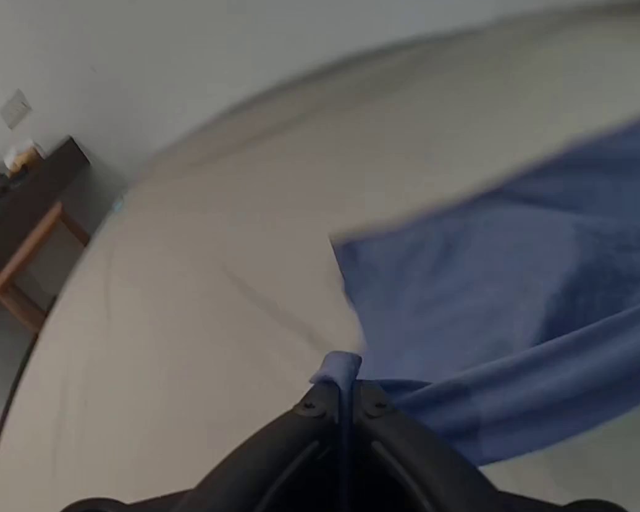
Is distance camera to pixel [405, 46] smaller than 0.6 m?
no
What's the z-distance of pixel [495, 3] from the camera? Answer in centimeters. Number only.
81.9
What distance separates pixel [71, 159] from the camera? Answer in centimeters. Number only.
108.8
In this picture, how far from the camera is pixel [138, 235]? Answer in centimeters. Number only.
69.5
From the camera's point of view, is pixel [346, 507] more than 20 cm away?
no
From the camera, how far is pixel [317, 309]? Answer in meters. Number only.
0.361
